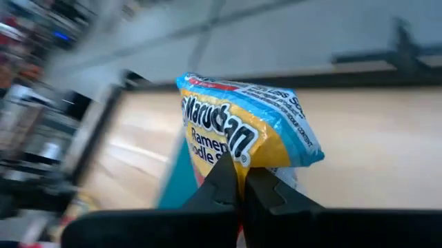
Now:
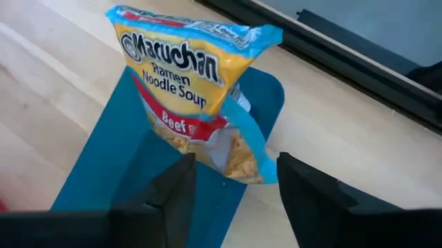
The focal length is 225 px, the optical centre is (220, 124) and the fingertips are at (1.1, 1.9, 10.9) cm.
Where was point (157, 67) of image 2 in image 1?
[194, 134]
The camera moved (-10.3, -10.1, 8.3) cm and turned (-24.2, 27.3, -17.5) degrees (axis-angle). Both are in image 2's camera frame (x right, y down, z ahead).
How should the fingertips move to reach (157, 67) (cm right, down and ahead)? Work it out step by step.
Same point in image 1: (194, 134)
Lens distortion: small
Without the rotation = (194, 134) rotated by (24.2, -27.3, 17.5) degrees = (75, -6)
Shift in x = 75 - 157 = -82 px
Pixels from centre = 75 - 220 = -145 px
Depth = (focal length × move right - pixels from centre × move ahead) / shift = (225 × (-10.3) - (-145) × 8.3) / (-82) = (-2317.5 - (-1203.5)) / (-82) = -1114 / (-82) = 13.6 cm
Right of the camera = (x - centre x) × depth / focal length = (157 - 220) × 13.6 / 225 = -3.8 cm
Down from the camera = (y - centre y) × depth / focal length = (67 - 124) × 13.6 / 225 = -3.4 cm
Offset = (right, down, depth) - fingertips = (-3.8, -3.4, 13.6) - (1.1, 1.9, 10.9) = (-4.9, -5.3, 2.7) cm
Between the fingers? no
